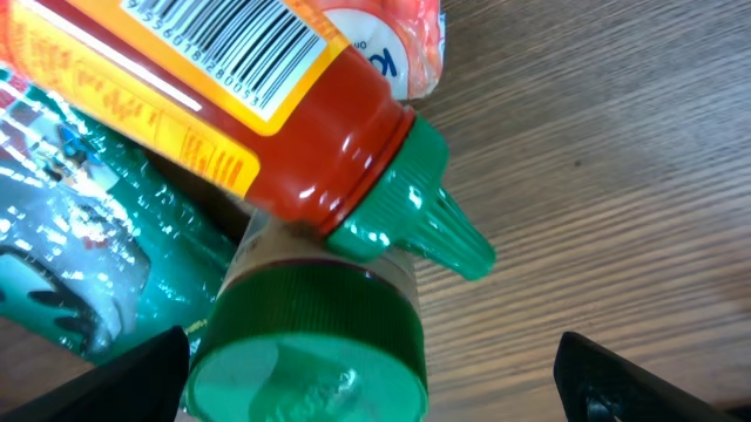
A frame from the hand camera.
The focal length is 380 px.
How much farther forward along the approach axis is the package at <115, 257> than the fingertips? Reply in plain English. The package at <115, 257>: 2.6 inches.
Exercise: find the lateral displacement from the fingertips to the package at <115, 257>. Reply in plain English. It's 4.3 inches left.
